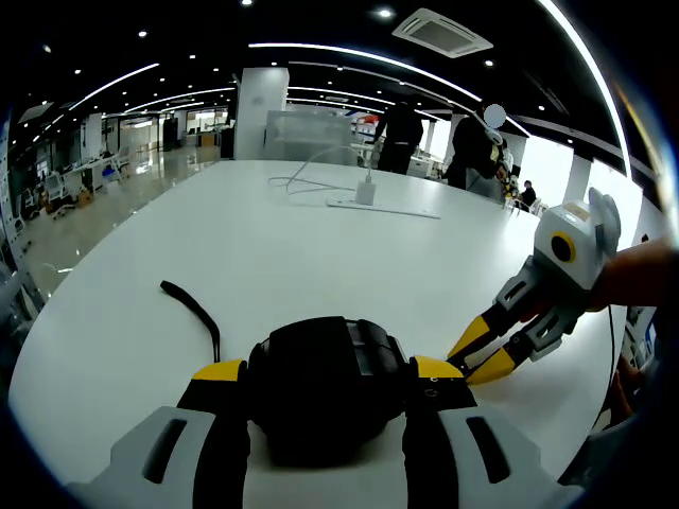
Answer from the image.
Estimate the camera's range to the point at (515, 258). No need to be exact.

41 centimeters

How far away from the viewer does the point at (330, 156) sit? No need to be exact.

107 centimeters

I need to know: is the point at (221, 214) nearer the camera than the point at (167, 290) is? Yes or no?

no

